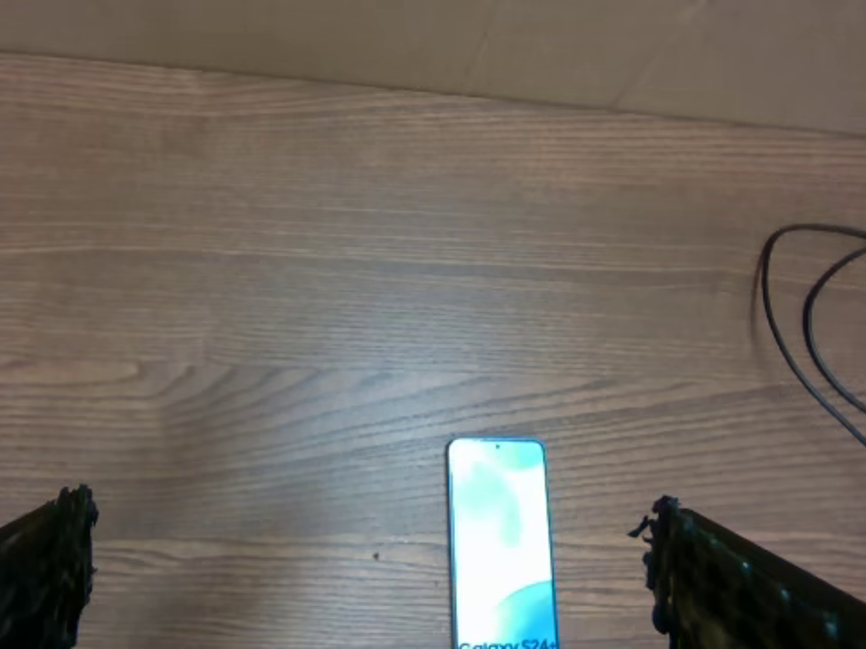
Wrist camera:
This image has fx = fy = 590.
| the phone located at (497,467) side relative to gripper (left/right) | right |
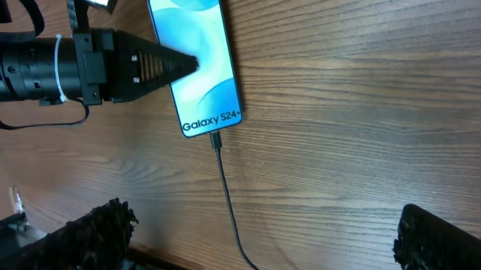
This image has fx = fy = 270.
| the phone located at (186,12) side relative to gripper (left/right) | left |
